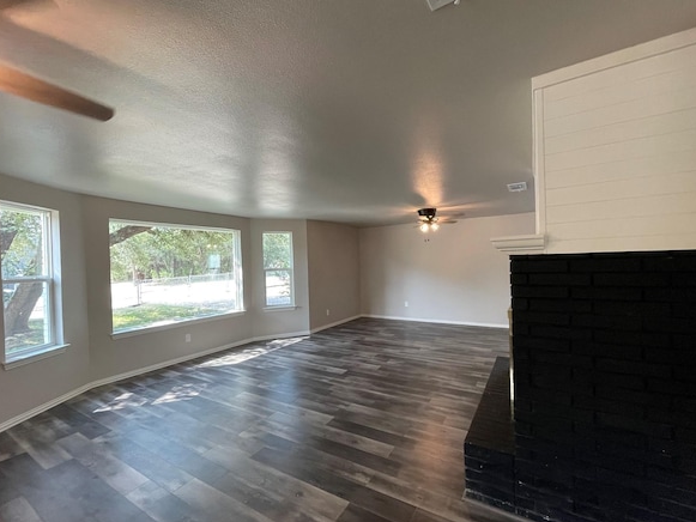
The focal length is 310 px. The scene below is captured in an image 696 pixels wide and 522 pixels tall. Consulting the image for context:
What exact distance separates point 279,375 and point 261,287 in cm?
230

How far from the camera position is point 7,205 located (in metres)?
2.91

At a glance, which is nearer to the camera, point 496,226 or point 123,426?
point 123,426

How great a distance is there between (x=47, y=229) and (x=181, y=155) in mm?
2224

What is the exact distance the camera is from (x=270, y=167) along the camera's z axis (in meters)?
2.81

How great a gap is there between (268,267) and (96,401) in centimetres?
336

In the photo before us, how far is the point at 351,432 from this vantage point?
2618 millimetres

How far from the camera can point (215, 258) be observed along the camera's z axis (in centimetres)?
536

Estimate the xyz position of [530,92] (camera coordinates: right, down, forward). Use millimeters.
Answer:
(990, -917, 1771)

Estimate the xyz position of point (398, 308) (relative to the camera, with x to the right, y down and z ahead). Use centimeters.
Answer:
(120, 117, 765)

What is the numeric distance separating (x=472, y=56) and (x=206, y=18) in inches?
43.3

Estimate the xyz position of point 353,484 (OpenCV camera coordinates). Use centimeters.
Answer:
(3, 146, 200)

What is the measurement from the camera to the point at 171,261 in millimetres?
4732

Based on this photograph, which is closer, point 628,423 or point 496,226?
point 628,423

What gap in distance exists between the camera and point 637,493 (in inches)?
58.6

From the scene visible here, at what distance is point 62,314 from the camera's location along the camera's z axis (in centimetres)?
334

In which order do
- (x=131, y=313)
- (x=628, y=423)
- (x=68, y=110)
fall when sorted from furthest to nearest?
1. (x=131, y=313)
2. (x=628, y=423)
3. (x=68, y=110)

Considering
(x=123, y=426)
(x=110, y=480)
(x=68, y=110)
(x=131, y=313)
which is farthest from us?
(x=131, y=313)

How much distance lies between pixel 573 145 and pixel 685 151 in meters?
0.40

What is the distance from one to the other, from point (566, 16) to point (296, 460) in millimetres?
2869

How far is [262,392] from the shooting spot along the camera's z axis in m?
3.47

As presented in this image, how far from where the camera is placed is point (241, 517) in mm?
1735

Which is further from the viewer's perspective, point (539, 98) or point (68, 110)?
point (539, 98)
